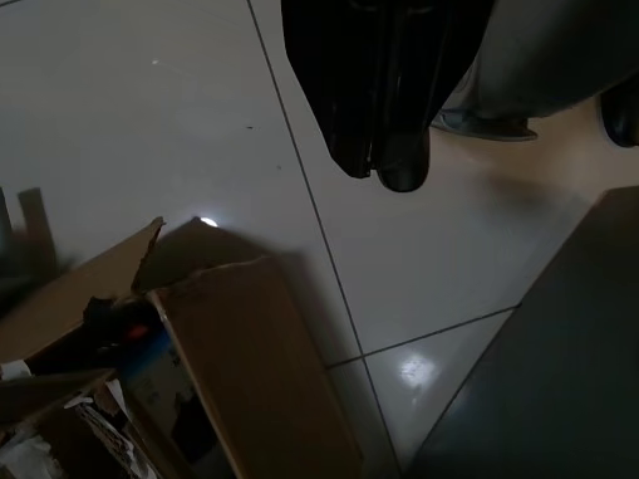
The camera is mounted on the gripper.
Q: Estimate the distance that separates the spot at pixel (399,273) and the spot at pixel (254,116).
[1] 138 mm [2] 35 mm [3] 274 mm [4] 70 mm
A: [3] 274 mm
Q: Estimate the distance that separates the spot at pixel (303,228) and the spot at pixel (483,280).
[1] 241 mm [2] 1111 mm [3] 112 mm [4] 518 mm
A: [1] 241 mm
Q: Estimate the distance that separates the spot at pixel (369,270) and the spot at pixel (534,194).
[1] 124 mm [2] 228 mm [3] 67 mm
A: [2] 228 mm
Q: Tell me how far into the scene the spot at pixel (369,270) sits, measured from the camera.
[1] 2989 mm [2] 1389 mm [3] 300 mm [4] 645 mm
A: [4] 645 mm
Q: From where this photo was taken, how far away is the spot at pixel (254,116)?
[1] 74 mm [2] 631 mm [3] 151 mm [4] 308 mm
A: [2] 631 mm
